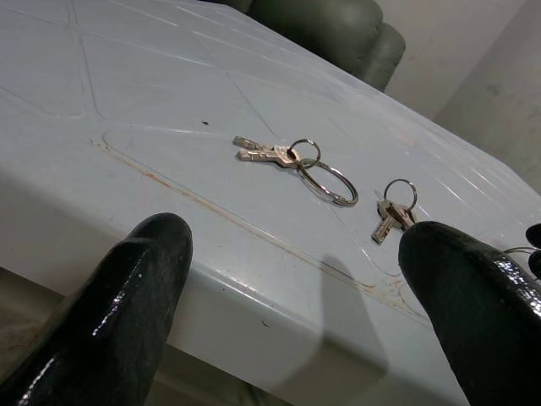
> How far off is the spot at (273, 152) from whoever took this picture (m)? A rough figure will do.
0.20 meters
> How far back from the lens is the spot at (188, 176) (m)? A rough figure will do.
0.15 meters
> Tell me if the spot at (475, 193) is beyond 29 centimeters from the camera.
yes
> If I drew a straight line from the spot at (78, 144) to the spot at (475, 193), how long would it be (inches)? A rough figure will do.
16 inches
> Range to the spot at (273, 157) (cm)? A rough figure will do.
19 centimeters
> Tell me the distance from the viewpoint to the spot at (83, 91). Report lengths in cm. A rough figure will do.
16 centimeters
